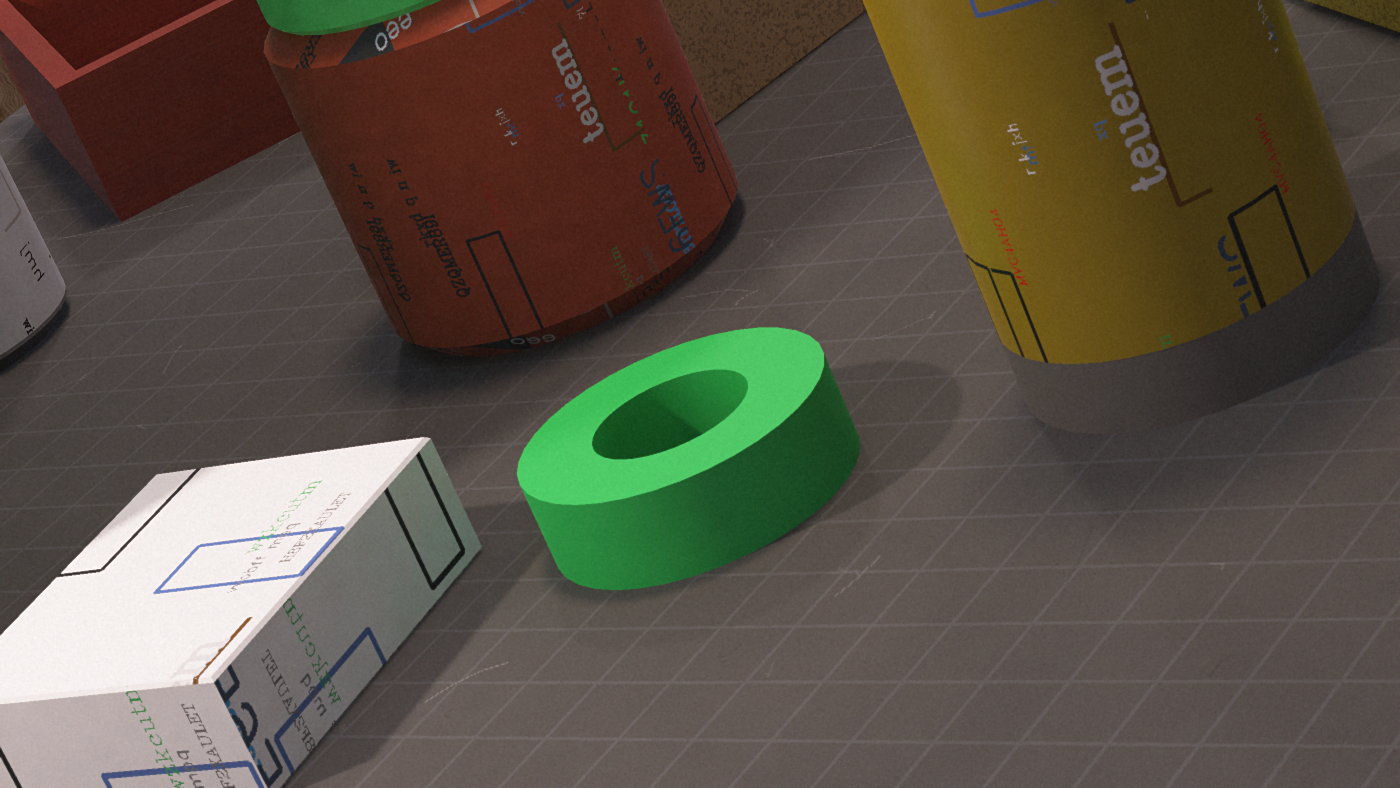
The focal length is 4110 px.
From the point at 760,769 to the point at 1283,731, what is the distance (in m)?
0.096

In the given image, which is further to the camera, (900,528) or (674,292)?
(674,292)

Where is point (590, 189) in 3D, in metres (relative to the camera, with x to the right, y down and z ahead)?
(-0.023, -0.043, 0.872)

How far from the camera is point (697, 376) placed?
79.3 centimetres

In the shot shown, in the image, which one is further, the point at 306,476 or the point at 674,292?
the point at 674,292

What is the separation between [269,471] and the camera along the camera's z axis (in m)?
0.811

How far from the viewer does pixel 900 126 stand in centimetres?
92.2

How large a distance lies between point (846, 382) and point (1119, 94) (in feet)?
0.390

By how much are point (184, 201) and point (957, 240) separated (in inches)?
11.54

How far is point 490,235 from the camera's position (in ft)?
2.862

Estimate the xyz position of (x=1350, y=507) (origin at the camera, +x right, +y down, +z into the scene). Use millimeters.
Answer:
(108, 19, 685)

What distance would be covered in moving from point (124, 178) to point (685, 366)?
321 millimetres

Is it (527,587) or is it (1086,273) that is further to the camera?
(527,587)

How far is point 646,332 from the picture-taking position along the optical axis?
0.873m

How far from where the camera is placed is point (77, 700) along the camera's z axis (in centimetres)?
75.3

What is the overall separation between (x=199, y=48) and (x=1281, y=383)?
16.62 inches

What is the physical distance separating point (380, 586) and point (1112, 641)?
16.3 cm

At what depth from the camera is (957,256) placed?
84.4 centimetres

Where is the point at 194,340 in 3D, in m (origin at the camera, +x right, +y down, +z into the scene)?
(-0.120, -0.013, 0.978)

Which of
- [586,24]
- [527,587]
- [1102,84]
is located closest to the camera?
[1102,84]

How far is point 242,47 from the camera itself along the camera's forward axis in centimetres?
107.9

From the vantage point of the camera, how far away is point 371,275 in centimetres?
90.3

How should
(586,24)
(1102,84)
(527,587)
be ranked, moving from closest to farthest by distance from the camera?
1. (1102,84)
2. (527,587)
3. (586,24)
